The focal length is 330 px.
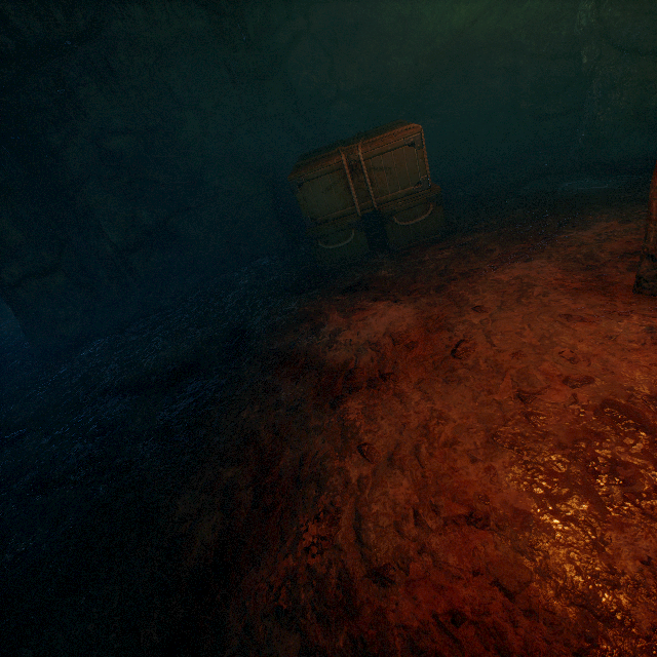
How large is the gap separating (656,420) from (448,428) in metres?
1.34

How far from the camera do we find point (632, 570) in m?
1.70

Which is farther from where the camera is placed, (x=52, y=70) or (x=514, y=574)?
(x=52, y=70)

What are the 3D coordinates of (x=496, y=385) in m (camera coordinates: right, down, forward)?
(1.46, 0.50, 2.86)

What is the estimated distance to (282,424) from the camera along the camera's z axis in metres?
3.40

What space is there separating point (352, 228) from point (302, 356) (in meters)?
2.52

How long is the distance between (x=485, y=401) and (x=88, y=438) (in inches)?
186

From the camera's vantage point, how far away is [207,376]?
4.59 meters

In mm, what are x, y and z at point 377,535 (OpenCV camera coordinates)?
(317, 1344, 2135)

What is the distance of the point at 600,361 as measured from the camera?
2693 mm

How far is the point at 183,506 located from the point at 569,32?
906 cm

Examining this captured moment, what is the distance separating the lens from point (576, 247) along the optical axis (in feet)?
13.3

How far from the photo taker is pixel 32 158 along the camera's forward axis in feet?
21.6

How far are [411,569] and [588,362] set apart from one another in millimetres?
2169

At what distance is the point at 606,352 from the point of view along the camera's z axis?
8.94 ft

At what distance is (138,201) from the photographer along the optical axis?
7.20 metres

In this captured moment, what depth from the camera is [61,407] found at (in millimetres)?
5324

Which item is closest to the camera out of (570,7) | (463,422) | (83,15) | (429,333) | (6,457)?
(463,422)

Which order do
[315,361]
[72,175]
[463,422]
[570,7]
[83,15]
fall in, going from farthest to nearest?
1. [72,175]
2. [570,7]
3. [83,15]
4. [315,361]
5. [463,422]

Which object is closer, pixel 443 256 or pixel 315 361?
pixel 315 361

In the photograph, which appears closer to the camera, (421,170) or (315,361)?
(315,361)

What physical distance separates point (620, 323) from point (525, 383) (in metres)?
1.04

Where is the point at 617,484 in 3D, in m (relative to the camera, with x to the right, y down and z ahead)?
(1.79, 0.96, 2.03)
